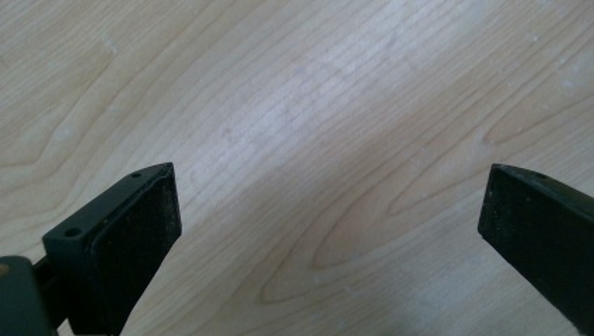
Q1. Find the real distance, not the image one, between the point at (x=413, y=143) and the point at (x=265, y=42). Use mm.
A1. ~78 mm.

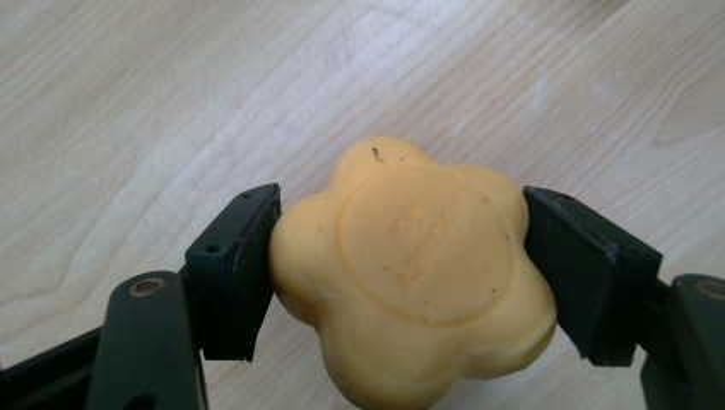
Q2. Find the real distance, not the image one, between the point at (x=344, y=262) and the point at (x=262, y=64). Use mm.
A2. ~105 mm.

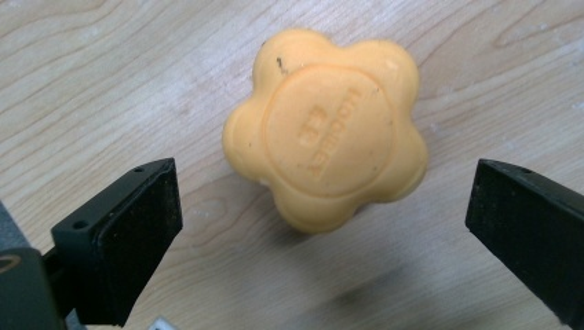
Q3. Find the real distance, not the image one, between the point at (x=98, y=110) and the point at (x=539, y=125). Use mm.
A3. ~178 mm.

